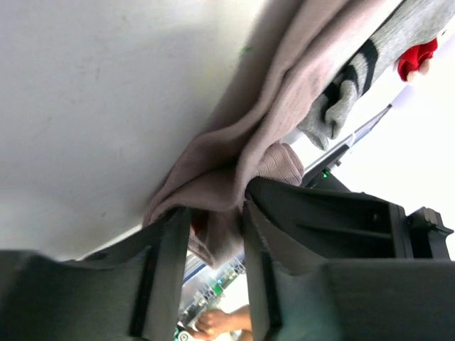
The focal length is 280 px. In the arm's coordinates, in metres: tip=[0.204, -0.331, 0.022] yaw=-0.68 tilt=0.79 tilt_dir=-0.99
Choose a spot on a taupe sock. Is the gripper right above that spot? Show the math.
Taupe sock: pixel (270, 121)
Where the gripper would land: (215, 205)
Error right in the image ≈ 0.035 m
Error up in the image ≈ 0.043 m
Image right, in the arm's axes = (cos(yaw), sin(yaw)) = (cos(-0.68), sin(-0.68)) = (0.778, -0.629)
Image up, in the arm's axes = (-sin(yaw), cos(yaw)) = (0.629, 0.778)
Move = error right × image right + error up × image up = 0.035 × (0.778, -0.629) + 0.043 × (0.629, 0.778) = (0.054, 0.011) m
Target = tip + move = (0.204, -0.331) + (0.054, 0.011) = (0.258, -0.320) m
Distance to move = √(0.054² + 0.011²) = 0.055 m
Lined up (within 0.02 m)? 0.055 ≥ 0.02, so no
